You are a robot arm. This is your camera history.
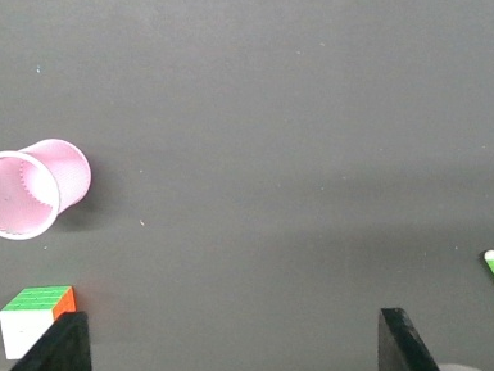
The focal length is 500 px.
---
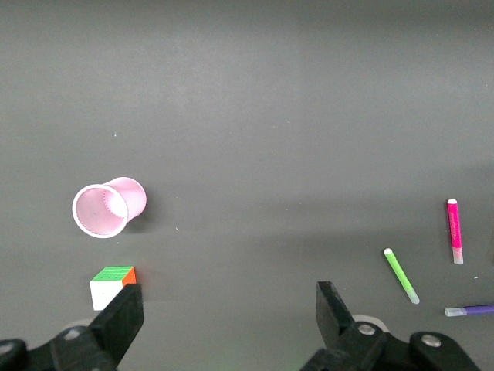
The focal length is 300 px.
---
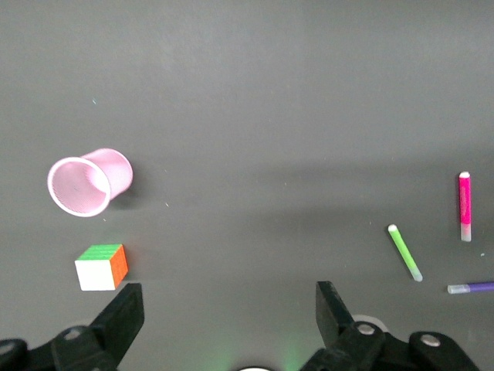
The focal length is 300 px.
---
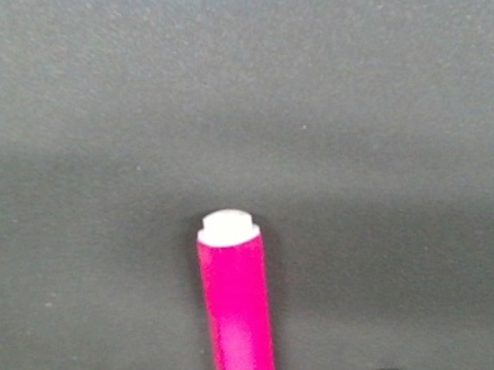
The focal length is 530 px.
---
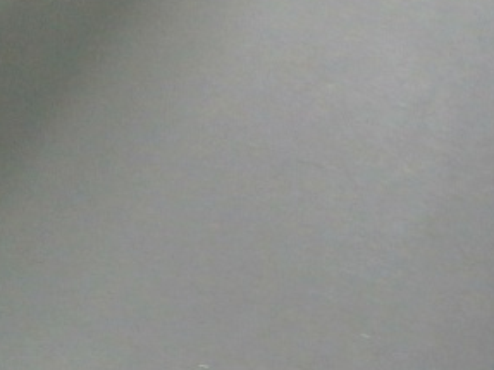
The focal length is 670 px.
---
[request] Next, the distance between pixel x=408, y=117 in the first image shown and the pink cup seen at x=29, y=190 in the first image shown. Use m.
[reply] ~0.441 m
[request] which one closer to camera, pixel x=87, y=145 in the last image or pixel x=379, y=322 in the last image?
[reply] pixel x=379, y=322 in the last image
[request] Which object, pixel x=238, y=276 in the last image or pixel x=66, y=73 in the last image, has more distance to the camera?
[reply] pixel x=66, y=73 in the last image
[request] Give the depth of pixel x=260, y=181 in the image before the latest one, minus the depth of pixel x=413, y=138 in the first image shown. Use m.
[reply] -0.418 m
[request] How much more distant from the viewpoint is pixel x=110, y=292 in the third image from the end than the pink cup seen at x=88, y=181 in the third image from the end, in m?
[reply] ~0.087 m
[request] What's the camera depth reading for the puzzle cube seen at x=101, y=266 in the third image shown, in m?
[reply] ~0.518 m
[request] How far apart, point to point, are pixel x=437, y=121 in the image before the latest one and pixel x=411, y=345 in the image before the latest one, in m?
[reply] ~0.061 m
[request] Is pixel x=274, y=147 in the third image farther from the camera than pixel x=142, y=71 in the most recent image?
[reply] yes
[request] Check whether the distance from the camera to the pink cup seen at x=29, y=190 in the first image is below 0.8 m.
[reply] yes
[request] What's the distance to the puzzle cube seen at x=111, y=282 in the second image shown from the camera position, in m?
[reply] ~0.550 m
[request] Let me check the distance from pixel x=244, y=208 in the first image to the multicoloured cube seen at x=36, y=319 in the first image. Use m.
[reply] ~0.264 m
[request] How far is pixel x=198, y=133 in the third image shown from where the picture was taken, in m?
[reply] ~0.504 m
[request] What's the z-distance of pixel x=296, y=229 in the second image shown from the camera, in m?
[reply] ~0.580 m
